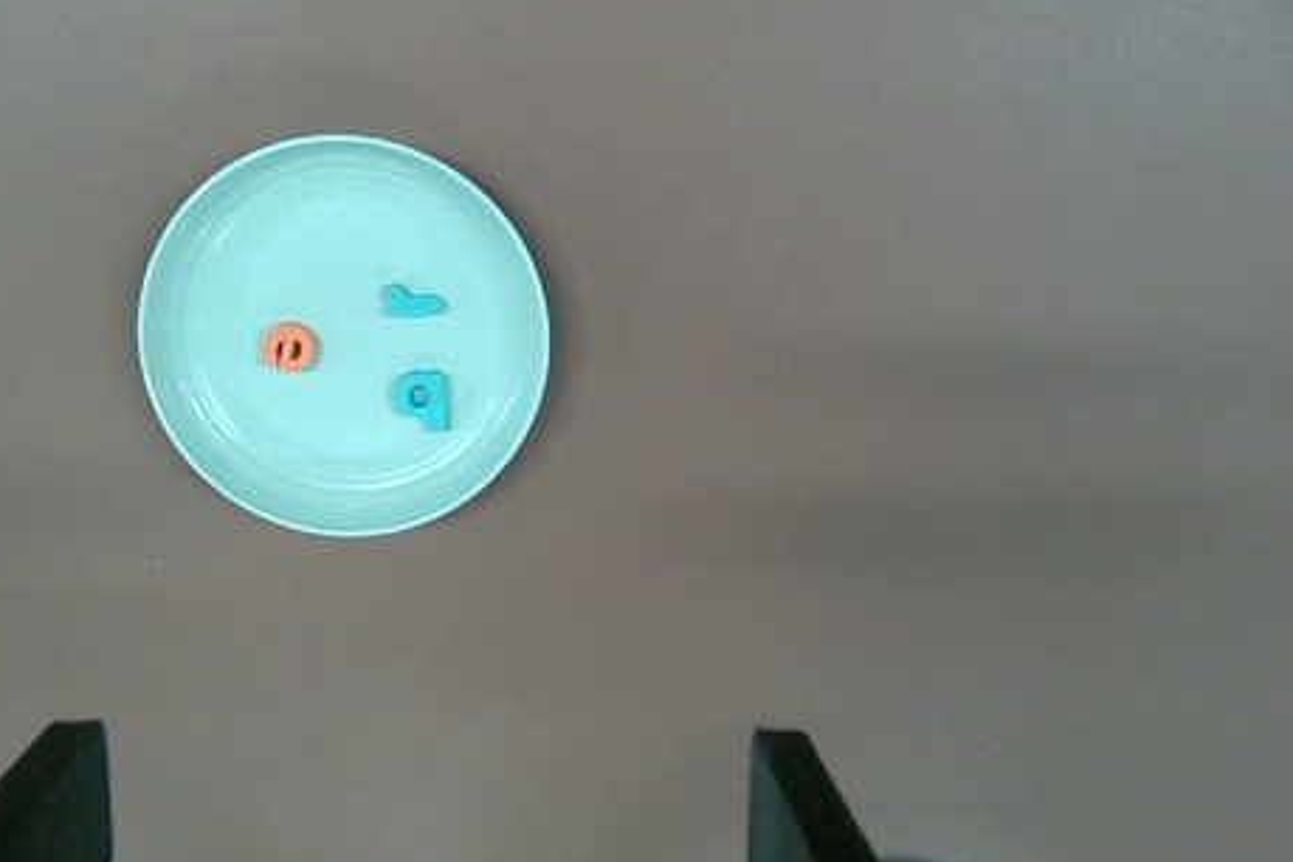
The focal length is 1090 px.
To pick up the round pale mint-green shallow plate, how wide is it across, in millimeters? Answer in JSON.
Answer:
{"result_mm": 198}
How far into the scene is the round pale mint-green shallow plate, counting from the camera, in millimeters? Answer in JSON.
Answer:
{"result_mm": 535}
